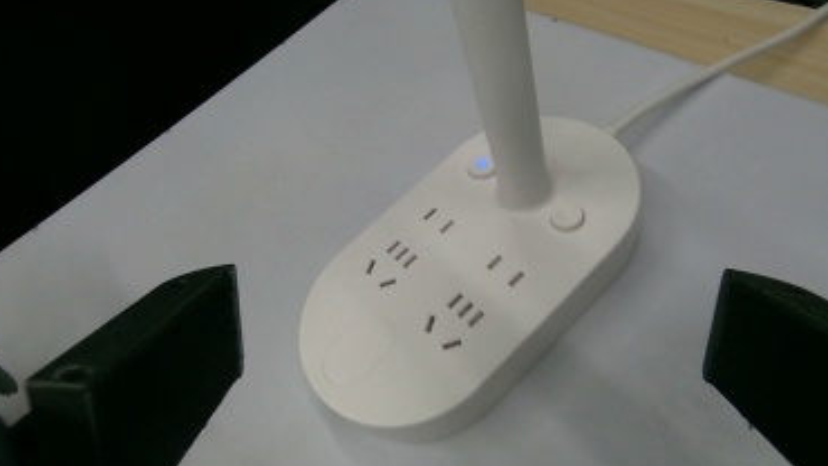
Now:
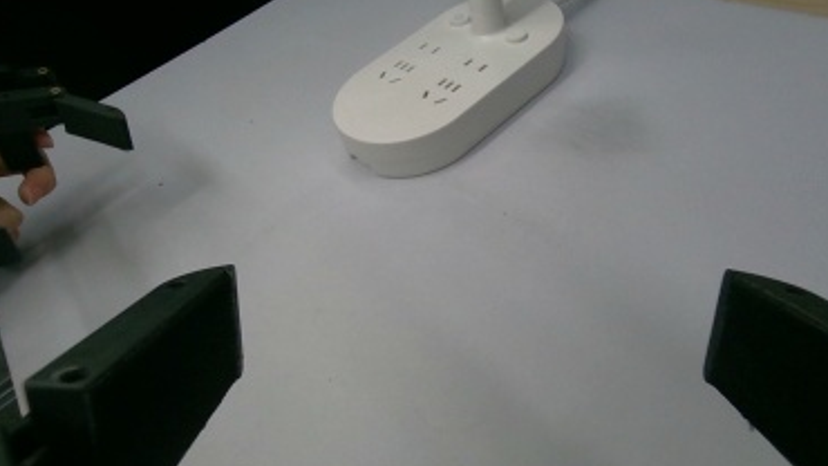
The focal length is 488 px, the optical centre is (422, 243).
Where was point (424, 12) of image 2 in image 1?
[434, 107]
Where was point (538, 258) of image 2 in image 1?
out of view
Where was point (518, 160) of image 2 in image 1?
[570, 435]
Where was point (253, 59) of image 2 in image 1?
[221, 168]
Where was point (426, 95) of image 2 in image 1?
[431, 325]
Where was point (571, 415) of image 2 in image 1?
out of view
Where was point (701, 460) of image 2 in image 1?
out of view
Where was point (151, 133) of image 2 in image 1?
[96, 283]
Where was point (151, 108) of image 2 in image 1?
[99, 239]
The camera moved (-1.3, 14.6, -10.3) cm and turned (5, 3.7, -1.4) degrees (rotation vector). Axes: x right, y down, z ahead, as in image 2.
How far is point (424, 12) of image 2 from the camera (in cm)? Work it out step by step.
Match in image 1: (434, 107)
Lens distortion: small
With the camera's turn undone = (434, 107) rotated by (-5, -3.7, 1.4) degrees = (405, 152)
Parallax in y = 152 - 12 = 140 px
Pixels from centre = 152 - 243 = -91 px
Depth = (focal length · move down - pixels from centre · move ahead) / parallax = (488 · 14.6 - (-91) · (-10.3)) / 140 = (7124.8 - 937.3) / 140 = 6187.5 / 140 = 44.2 cm
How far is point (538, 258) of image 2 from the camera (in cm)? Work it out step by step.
Match in image 1: out of view, so can't triangulate
Depth ≈ 24.7 cm
